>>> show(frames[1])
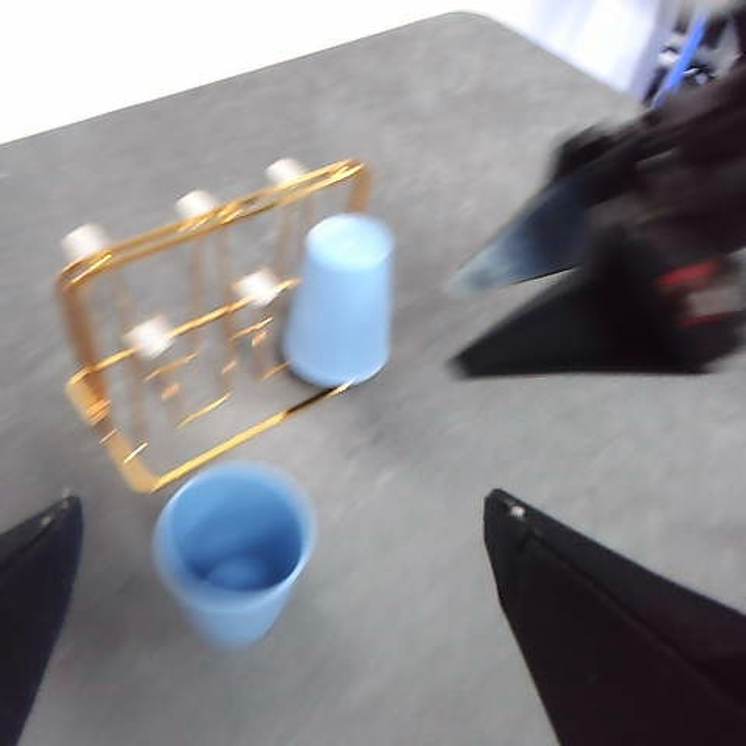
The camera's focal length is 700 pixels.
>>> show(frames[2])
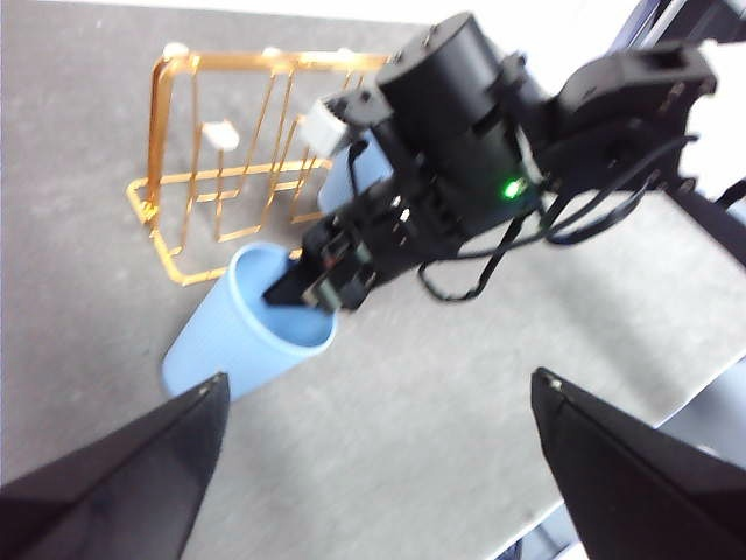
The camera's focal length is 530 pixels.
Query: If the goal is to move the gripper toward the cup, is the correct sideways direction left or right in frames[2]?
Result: Left
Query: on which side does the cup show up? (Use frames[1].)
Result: Left
